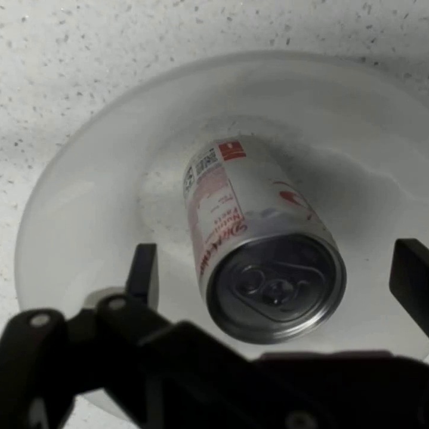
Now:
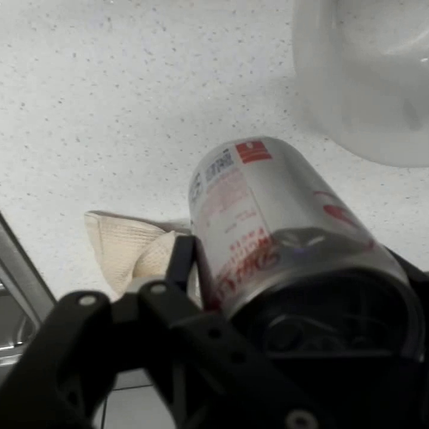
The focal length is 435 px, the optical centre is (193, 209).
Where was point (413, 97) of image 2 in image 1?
hidden
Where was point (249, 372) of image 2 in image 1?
on the gripper
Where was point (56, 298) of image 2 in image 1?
out of view
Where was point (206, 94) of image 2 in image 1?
out of view
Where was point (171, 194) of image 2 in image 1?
out of view
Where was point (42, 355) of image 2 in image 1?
on the gripper
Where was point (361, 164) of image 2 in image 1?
hidden
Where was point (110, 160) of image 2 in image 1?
out of view
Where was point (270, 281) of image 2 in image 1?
moved
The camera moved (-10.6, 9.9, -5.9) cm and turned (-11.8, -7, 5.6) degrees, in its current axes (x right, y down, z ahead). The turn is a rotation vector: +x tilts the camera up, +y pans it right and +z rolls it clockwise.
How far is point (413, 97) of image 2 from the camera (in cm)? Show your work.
Same point in image 1: hidden, so can't triangulate
Estimated depth ~ 33.5 cm
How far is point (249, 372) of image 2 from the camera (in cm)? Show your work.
Same point in image 1: it moves with the camera, so can't triangulate
Estimated depth ~ 8.0 cm
